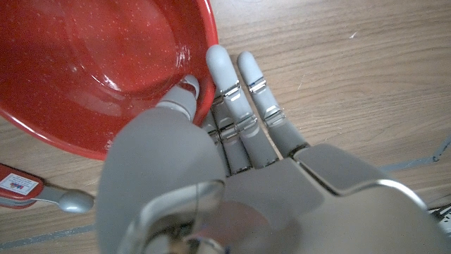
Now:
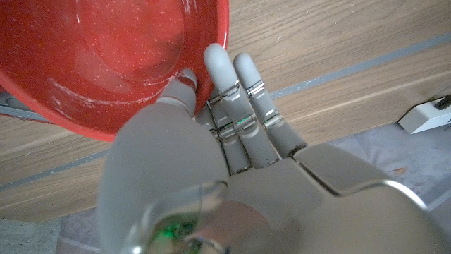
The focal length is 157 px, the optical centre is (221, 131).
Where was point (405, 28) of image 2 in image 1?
[386, 150]
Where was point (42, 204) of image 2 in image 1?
out of view
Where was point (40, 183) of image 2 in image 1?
out of view
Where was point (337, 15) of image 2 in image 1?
[326, 134]
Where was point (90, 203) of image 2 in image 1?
out of view
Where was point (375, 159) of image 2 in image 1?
out of view
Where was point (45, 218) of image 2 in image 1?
out of view
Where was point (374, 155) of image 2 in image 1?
out of view
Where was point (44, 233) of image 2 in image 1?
out of view
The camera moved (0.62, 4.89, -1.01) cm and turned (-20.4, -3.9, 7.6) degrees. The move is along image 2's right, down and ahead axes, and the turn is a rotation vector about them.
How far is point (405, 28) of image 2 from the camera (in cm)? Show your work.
Match in image 1: (386, 150)
Lens distortion: small, but non-square pixels can throw off triangulation
Depth ≈ 24.9 cm
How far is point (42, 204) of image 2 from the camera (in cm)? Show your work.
Match in image 1: out of view, so can't triangulate
Depth ≈ 49.2 cm
